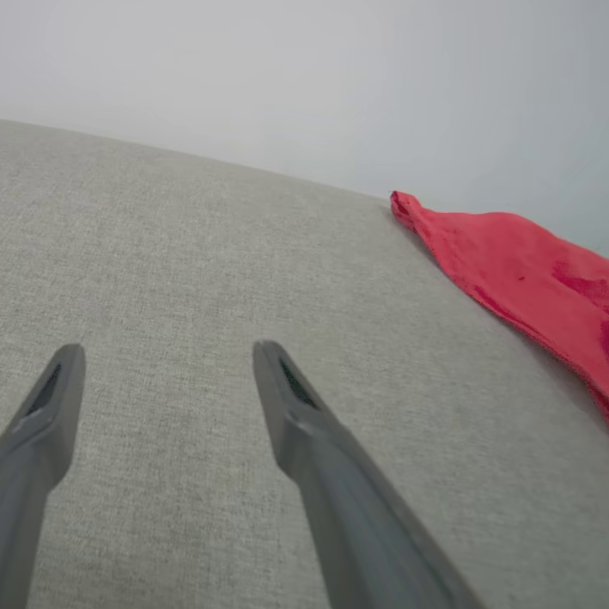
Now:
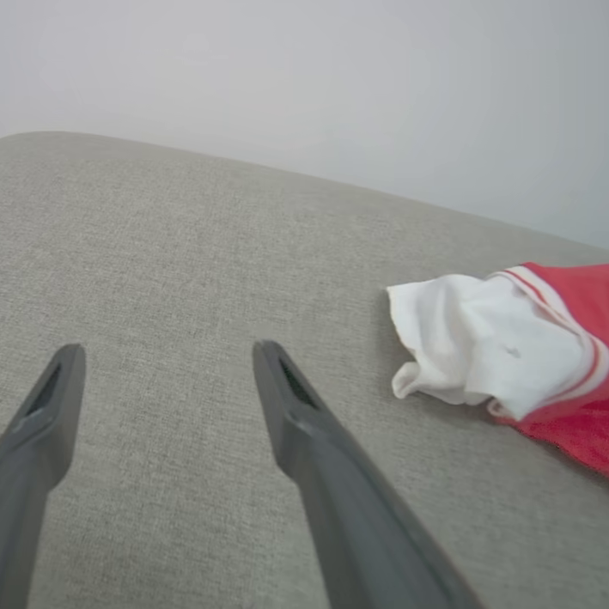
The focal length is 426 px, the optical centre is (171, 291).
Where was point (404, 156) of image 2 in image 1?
[326, 144]
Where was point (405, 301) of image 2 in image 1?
moved
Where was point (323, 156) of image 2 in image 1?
[247, 144]
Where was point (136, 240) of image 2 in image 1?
[27, 233]
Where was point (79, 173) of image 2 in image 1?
out of view
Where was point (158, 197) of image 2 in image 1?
[59, 186]
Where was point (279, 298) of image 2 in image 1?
[180, 293]
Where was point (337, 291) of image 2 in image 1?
[244, 283]
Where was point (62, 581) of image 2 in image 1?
out of view
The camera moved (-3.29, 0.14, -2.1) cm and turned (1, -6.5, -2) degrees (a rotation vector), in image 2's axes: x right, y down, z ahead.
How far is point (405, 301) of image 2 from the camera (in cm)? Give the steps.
In image 1: it moved, so can't triangulate
Depth ≈ 23.5 cm
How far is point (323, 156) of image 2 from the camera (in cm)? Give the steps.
In image 1: (247, 144)
Lens distortion: small
With the camera's turn undone = (247, 144) rotated by (-1, 6.5, 2) degrees = (303, 152)
Disparity in x = 303 − 323 = -20 px
Pixels from centre = 303 − 171 = 132 px
Depth = (focal length × move right − pixels from centre × move ahead) / disparity = (426 × (-3.29) − 132 × (-2.1)) / (-20) = (-1401.54 − (-277.2)) / (-20) = -1124.34 / (-20) = 56.2 cm
